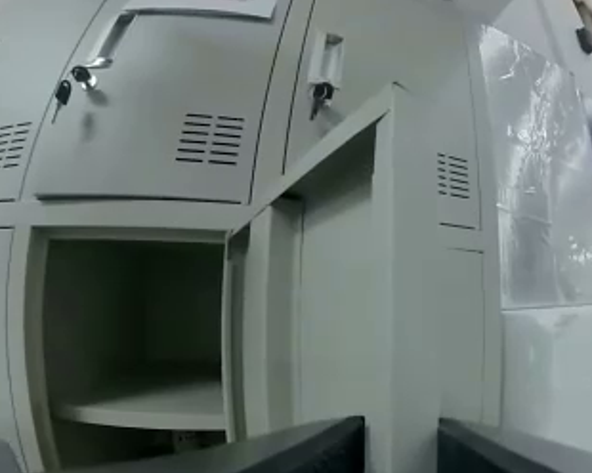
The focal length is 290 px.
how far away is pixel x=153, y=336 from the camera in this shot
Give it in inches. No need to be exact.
approx. 25 in

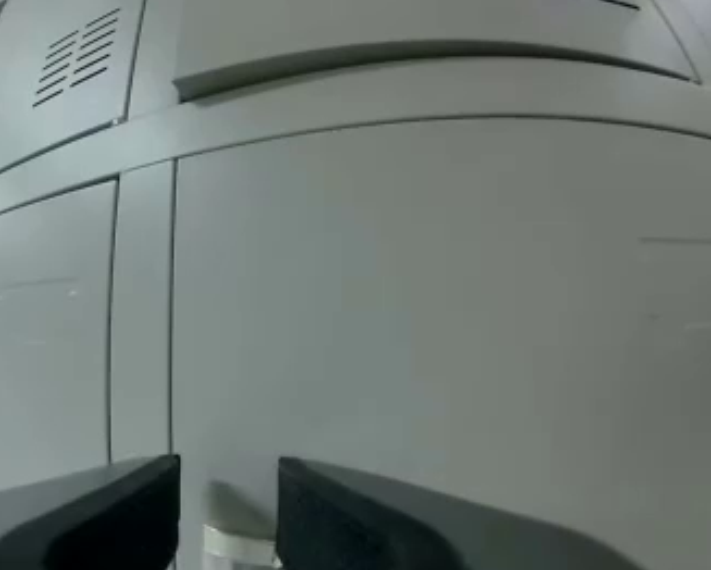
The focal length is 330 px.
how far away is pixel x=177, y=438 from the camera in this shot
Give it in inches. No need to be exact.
approx. 4 in

